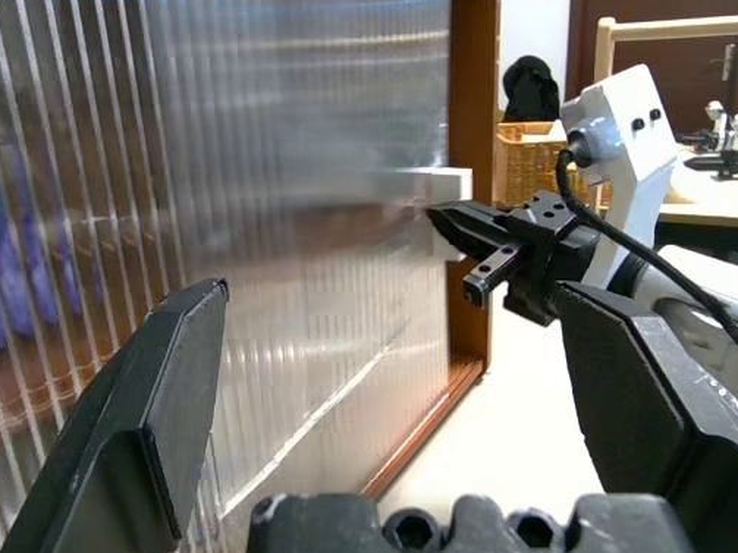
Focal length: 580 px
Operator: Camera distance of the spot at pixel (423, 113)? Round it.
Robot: That's 0.33 metres.
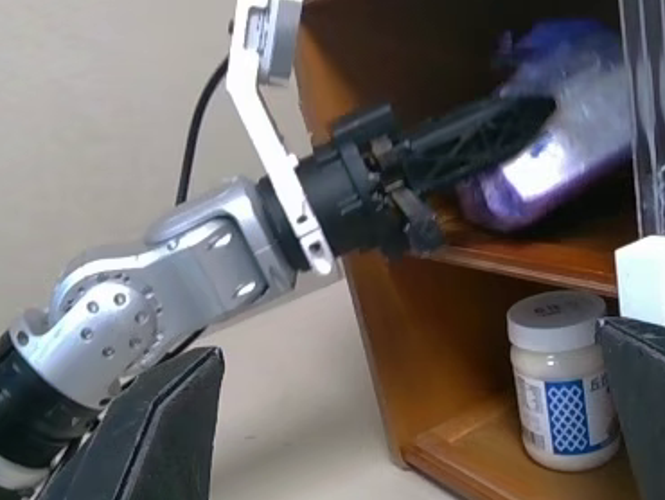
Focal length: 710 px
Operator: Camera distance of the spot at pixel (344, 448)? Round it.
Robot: That's 0.45 metres.
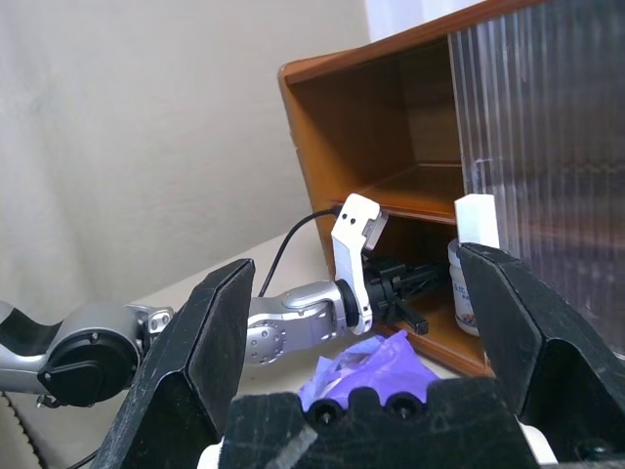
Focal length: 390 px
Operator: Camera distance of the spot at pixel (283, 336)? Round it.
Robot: That's 0.30 metres.
